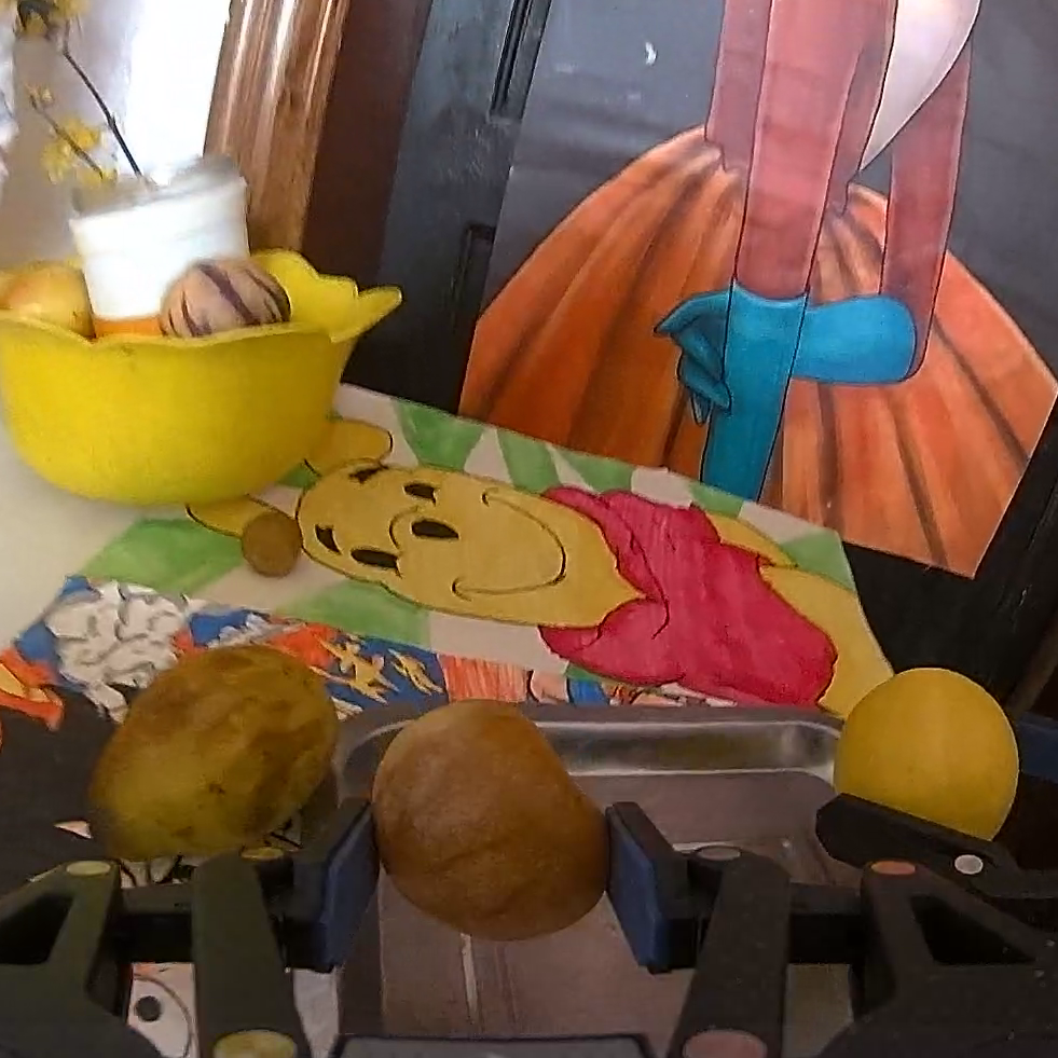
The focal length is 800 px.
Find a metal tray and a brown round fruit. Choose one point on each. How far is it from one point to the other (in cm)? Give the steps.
Metal tray: pixel (713, 774), depth ≈ 26.8 cm
Brown round fruit: pixel (485, 833), depth ≈ 12.4 cm
Difference across the image ≈ 8.1 cm
Depth difference = 26.8 - 12.4 = 14.4 cm
Straight-line distance = sqrt(difference across the image^2 + depth difference^2) = sqrt(8.1^2 + 14.4^2) = 16.5 cm
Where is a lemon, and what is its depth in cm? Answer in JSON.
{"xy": [929, 745], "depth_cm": 18.8}
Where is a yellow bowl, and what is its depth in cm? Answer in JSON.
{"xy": [138, 420], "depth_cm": 29.5}
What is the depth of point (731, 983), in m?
0.070
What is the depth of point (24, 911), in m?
0.078
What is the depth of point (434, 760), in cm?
13.1
